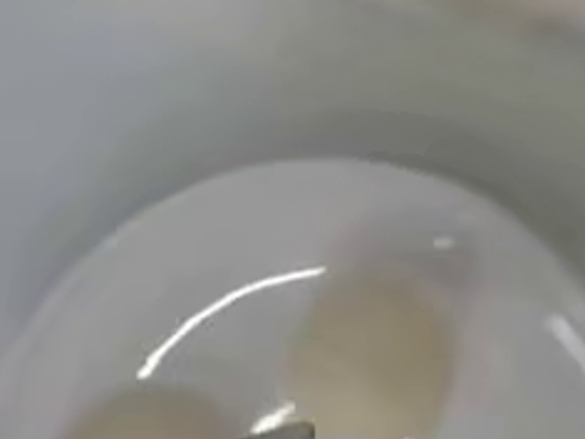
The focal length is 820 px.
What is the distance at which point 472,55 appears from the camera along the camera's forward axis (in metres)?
0.404

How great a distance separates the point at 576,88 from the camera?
1.343 feet

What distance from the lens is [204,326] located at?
386 millimetres

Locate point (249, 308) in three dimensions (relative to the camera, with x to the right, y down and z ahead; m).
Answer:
(-0.018, 0.042, 0.388)

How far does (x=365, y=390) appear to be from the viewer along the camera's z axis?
1.295 feet

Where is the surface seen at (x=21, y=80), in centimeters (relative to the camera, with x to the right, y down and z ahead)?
(-11.6, -6.0, 38.6)

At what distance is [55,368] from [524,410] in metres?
0.222

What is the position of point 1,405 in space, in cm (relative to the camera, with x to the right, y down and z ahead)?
(-12.0, 7.9, 36.6)

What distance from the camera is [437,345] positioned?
1.301ft

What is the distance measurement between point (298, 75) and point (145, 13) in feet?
0.241

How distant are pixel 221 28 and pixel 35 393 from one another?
181 millimetres

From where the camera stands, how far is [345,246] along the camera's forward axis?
38.6 centimetres

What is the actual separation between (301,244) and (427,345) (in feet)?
0.265

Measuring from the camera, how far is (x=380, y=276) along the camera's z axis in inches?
15.44

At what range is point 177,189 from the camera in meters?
0.391

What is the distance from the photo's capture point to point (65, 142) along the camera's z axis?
387 mm

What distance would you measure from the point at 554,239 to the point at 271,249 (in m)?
0.146
